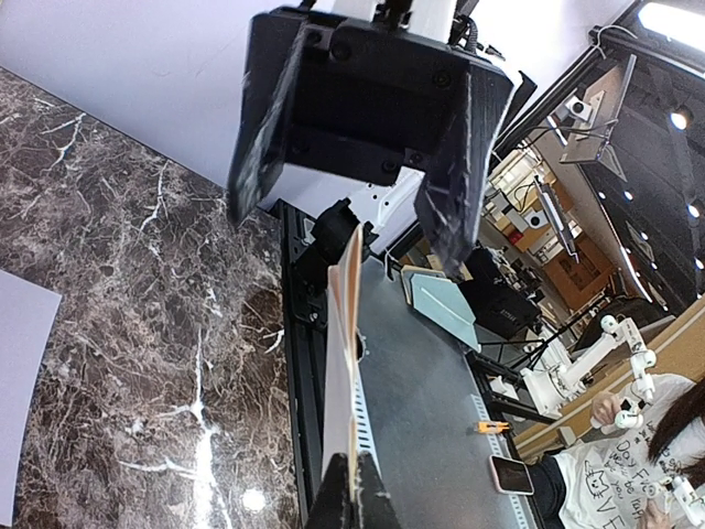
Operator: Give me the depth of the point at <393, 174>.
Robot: About 165 mm.
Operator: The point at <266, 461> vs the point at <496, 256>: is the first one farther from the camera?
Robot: Nope.
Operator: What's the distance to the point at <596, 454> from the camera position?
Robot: Roughly 800 mm.
